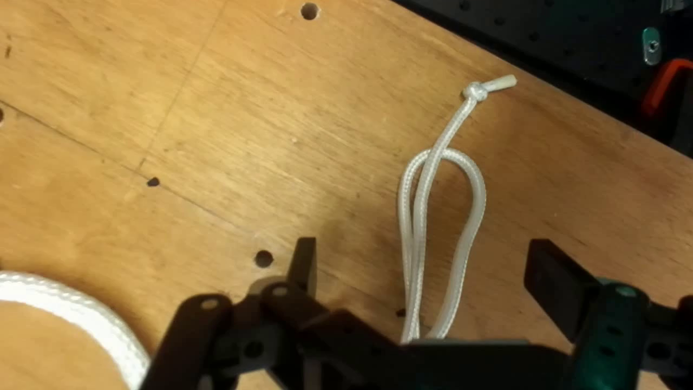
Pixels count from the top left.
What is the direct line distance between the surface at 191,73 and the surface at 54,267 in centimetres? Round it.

13 centimetres

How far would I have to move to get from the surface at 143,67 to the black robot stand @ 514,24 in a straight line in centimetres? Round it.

21 centimetres

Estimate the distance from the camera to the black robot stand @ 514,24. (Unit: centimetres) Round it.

24 centimetres

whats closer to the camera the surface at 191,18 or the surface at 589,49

the surface at 191,18

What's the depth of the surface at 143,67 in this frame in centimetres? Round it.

21 centimetres

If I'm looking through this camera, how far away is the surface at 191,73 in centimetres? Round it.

21 centimetres

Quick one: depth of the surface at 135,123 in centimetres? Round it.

21 centimetres

